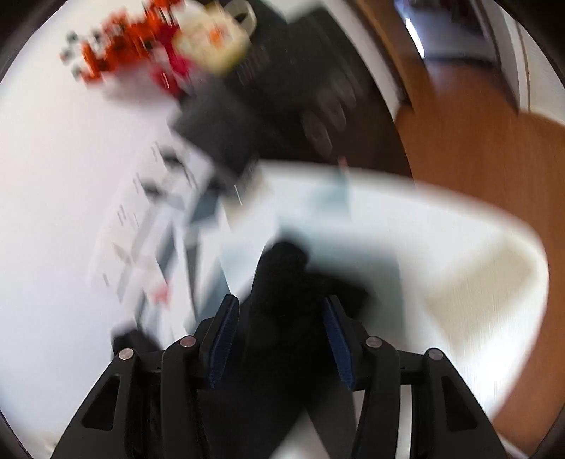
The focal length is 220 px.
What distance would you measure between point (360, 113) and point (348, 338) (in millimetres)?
389

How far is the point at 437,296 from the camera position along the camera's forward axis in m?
0.11

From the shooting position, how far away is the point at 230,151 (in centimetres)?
32.4

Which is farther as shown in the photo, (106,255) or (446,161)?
(446,161)

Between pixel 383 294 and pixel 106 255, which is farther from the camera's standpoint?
pixel 106 255

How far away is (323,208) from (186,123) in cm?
25.4

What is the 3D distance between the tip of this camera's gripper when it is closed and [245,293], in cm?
9.9

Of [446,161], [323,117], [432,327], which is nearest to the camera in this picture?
[432,327]

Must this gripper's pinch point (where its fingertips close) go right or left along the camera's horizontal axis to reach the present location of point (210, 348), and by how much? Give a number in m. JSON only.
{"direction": "left", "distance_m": 0.027}

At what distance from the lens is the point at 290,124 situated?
242 millimetres

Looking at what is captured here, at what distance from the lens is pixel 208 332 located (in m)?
0.08

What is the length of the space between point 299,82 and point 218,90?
0.11 metres

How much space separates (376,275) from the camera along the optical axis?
0.14 meters

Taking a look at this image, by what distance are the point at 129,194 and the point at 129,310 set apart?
0.953ft

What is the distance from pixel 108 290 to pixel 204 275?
32.8 cm

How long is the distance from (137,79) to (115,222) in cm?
31.0

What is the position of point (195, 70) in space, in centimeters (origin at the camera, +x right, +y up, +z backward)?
(-13.1, 25.6, -23.8)

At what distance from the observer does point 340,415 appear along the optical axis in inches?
4.02

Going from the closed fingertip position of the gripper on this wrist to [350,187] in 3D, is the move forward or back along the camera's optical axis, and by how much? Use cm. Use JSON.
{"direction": "forward", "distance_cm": 5.4}

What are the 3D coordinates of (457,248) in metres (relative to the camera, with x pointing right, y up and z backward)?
(0.113, -0.006, -0.105)

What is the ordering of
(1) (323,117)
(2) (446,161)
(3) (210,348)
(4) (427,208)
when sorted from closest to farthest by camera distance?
(3) (210,348)
(4) (427,208)
(1) (323,117)
(2) (446,161)

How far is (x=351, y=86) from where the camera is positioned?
0.962 ft

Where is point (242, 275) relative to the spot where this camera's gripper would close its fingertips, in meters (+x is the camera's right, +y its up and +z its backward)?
(-0.044, -0.004, -0.106)

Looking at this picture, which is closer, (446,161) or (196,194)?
(196,194)

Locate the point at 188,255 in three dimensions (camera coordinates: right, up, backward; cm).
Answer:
(-15.9, -2.8, -34.8)

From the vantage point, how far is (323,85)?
25.4 centimetres

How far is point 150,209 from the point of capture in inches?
16.05
